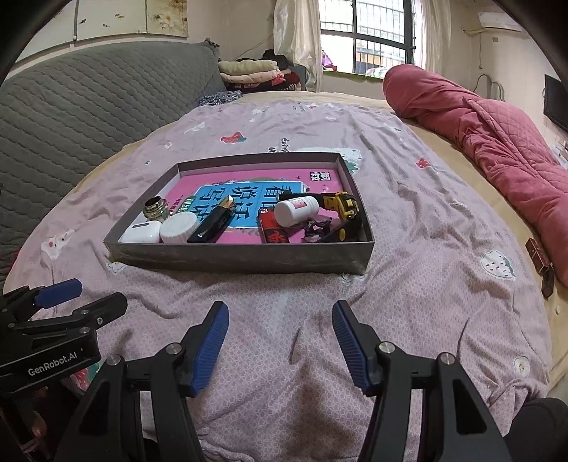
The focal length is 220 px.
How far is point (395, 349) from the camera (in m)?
0.07
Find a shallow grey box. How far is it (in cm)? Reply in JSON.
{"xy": [328, 257], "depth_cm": 18.4}
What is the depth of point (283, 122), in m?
0.59
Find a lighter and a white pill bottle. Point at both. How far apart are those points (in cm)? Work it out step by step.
Lighter: pixel (217, 220), depth ~ 22.8 cm
White pill bottle: pixel (290, 212), depth ~ 21.1 cm
Offset in the image plane ~ 7.8 cm
Depth offset = 22.8 - 21.1 = 1.7 cm
Total distance = sqrt(offset in the image plane**2 + depth offset**2) = sqrt(7.8**2 + 1.7**2) = 8.0 cm
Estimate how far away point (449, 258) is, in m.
0.20
